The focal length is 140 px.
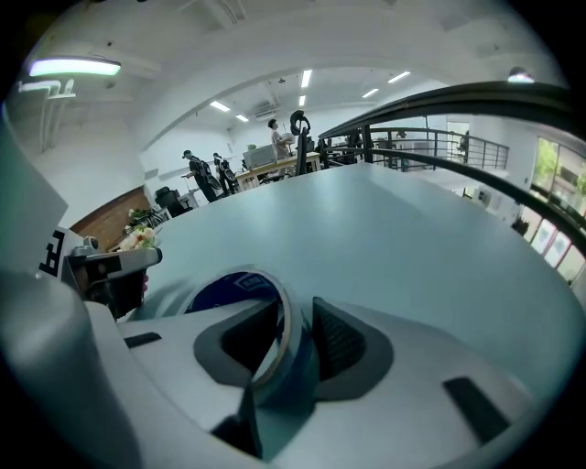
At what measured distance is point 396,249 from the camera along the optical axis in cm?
13.6

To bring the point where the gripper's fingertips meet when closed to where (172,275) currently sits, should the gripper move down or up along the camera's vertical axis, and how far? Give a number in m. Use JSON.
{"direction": "down", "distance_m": 0.026}

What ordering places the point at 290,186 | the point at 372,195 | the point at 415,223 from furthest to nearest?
the point at 290,186 → the point at 372,195 → the point at 415,223

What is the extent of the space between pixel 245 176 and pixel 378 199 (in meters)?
1.871

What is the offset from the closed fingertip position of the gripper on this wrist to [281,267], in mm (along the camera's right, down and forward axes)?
(-7, -11, 56)

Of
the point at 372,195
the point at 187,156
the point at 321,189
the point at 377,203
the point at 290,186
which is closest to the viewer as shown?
the point at 377,203

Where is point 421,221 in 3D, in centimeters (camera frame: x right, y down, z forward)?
(18.8, -1.6, 15.9)

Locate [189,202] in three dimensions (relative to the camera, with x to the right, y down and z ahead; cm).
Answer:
(-254.2, -71.5, 288.4)

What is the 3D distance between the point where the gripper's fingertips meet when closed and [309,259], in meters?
0.064

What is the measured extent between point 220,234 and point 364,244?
0.920 feet

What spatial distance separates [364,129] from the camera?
69.0cm

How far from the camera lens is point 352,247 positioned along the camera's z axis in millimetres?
159

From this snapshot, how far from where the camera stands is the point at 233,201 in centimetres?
49.7

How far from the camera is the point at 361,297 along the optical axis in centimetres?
10.7

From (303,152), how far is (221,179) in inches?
177.57

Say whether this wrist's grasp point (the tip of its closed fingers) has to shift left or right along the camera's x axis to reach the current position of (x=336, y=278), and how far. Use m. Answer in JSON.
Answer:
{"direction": "right", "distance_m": 0.050}

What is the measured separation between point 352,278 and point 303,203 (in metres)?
0.213

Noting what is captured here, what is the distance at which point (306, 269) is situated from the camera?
0.150 meters

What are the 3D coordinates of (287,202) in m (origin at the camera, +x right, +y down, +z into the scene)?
(-0.015, -0.072, 0.336)

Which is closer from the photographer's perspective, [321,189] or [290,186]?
[321,189]

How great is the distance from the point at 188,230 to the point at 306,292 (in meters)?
0.431

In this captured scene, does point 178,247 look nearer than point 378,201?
No

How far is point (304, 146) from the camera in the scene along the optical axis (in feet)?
2.824

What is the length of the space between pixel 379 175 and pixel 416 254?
33.3cm

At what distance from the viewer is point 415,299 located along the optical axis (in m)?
0.088

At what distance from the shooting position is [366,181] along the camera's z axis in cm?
33.3

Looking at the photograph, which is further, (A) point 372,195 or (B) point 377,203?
(A) point 372,195
